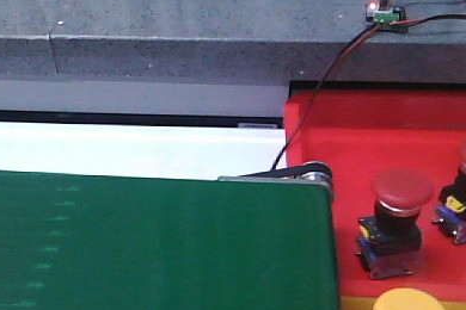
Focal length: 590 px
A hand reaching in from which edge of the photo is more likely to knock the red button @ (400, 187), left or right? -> Right.
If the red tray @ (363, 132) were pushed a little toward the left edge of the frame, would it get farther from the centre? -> No.
